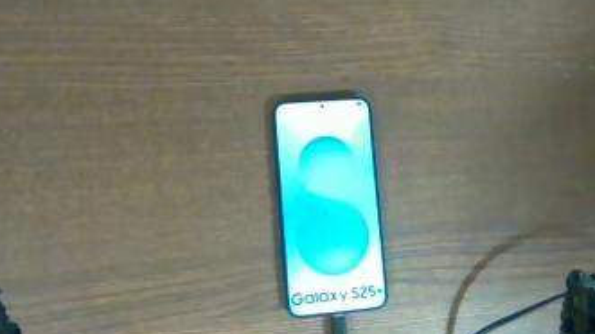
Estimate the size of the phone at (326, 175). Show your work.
True span: about 15.7 cm
Edges: (321, 100), (337, 311)
Span in pixels = sqrt((337 - 321)^2 + (311 - 100)^2) = 212 px
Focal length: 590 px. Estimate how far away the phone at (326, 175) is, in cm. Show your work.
Distance = focal length * true span / span in pixels = 590 * 15.7 / 212 = 43.7 cm
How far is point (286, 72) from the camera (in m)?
0.45
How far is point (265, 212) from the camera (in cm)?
43.6
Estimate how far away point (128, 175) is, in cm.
42.5
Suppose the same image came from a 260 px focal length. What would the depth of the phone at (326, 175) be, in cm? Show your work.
Distance = focal length * true span / span in pixels = 260 * 15.7 / 212 = 19.3 cm
